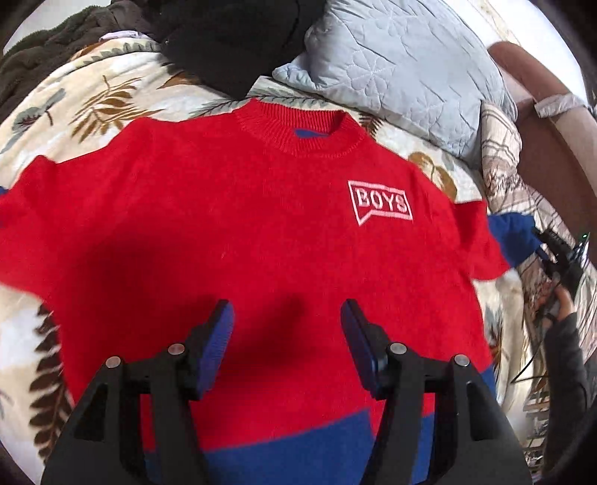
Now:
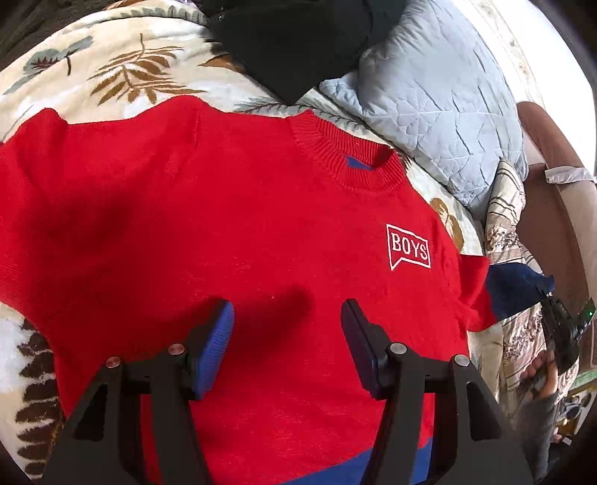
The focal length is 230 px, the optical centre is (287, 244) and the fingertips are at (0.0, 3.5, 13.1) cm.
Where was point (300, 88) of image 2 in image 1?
[244, 82]
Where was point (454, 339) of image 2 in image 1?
[456, 291]
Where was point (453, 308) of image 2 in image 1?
[450, 259]
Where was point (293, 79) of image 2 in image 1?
[234, 75]
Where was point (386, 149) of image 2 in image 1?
[340, 113]
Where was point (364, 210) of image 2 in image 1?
[323, 173]
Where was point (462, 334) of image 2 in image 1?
[466, 285]
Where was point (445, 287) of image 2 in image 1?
[435, 237]
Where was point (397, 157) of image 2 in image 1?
[356, 119]
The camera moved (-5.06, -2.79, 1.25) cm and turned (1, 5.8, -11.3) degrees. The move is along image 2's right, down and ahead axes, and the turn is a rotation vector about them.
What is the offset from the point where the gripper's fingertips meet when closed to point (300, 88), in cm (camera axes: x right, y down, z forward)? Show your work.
Same point in image 1: (244, 82)
Lens distortion: too large to triangulate
Depth by eye ≈ 22.6 cm
Right of the camera ≈ 1.6 cm
Down from the camera ≈ -18.4 cm
Offset = (right, down, depth) - fingertips = (1.6, -18.4, 22.6) - (0.0, 3.5, 13.1) = (1.6, -21.9, 9.5) cm
Between the fingers? no
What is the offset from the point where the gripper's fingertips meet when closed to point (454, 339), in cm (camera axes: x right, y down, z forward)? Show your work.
Same point in image 1: (456, 291)
Lens distortion: too large to triangulate
Depth by eye ≈ 21.4 cm
Right of the camera ≈ 21.1 cm
Down from the camera ≈ 12.0 cm
Offset = (right, down, depth) - fingertips = (21.1, 12.0, 21.4) - (0.0, 3.5, 13.1) = (21.1, 8.5, 8.3) cm
Between the fingers? no
